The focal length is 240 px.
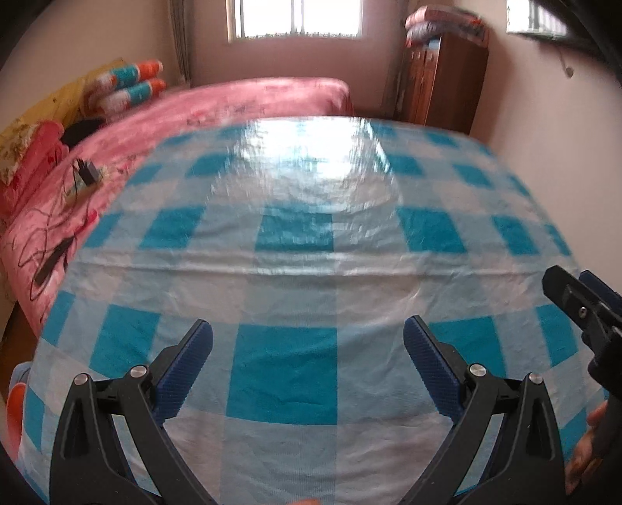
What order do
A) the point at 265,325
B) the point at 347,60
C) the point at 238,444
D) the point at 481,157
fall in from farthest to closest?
the point at 347,60 > the point at 481,157 > the point at 265,325 > the point at 238,444

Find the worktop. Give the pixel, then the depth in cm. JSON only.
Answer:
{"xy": [288, 272], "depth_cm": 15.5}

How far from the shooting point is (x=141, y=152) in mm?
563

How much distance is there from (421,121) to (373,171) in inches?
55.67

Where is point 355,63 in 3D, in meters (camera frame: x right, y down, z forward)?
(0.466, -1.844, 1.734)

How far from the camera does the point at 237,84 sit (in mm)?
1254

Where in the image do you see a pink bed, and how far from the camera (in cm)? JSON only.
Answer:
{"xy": [163, 121], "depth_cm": 76.8}

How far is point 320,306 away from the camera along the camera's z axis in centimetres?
13.9

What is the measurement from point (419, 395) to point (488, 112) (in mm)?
1447

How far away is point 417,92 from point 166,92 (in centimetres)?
217.4

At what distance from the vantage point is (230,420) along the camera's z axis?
0.312ft

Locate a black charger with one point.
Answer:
(88, 171)

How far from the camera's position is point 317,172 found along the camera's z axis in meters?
0.24

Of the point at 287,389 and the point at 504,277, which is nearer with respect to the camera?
the point at 287,389

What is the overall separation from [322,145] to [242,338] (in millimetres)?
249

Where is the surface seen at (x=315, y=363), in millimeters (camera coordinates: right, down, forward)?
(4, 58, 117)

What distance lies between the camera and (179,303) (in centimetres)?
13.9

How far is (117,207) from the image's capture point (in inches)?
8.53

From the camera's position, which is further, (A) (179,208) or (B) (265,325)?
(A) (179,208)

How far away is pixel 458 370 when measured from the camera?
0.06 metres
